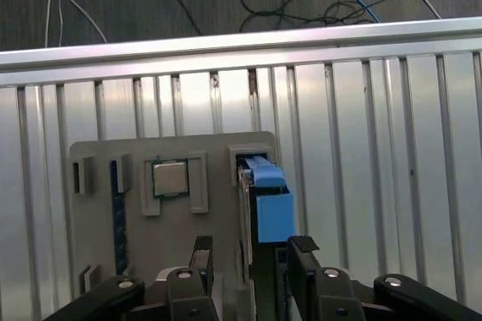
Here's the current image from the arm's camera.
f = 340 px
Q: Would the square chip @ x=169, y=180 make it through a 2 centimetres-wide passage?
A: No
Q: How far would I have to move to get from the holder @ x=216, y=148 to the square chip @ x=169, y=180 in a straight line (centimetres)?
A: 5.6 centimetres
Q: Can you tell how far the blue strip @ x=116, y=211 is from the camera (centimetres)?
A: 31.5 centimetres
